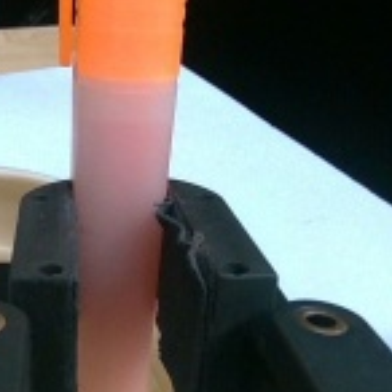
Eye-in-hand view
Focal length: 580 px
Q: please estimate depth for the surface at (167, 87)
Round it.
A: approx. 9 cm
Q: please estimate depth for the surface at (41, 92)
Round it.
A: approx. 39 cm
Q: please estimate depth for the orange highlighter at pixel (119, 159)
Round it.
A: approx. 9 cm
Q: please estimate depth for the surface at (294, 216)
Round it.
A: approx. 40 cm
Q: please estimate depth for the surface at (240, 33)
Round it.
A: approx. 110 cm
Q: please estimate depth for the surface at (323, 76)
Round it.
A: approx. 102 cm
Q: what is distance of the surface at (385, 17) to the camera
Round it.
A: approx. 95 cm
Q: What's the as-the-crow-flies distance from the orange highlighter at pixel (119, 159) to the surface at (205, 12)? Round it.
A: approx. 111 cm
